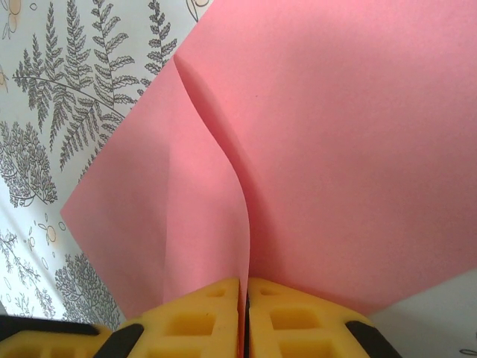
Operator: Is the gap between the fingertips and the salmon-pink paper sheet located at (303, 133) smaller than 73 mm?
Robot: Yes
